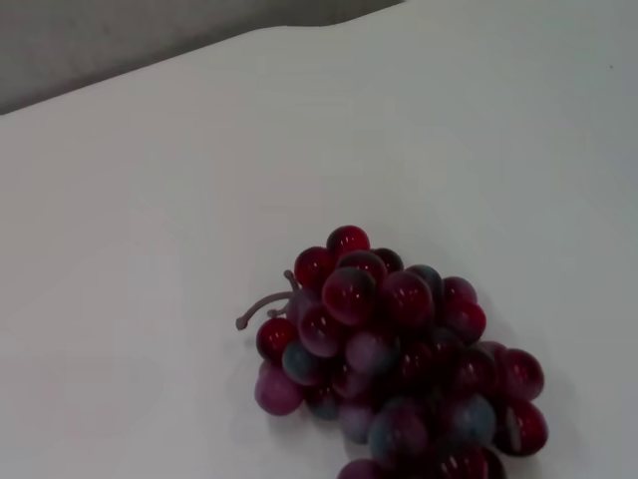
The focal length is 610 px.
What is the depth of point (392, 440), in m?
0.162
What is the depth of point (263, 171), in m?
0.298
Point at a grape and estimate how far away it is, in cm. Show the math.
Position in the image: (277, 394)
Opposite edges: (261, 407), (288, 379)
Apparent size = √((288 − 261)² + (407 − 379)²) = 39 px
Real size ≈ 1.3 cm
Depth = focal length × real size / apparent size = 610 × 1.3 / 39 = 20.3 cm
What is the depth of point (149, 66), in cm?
36.6
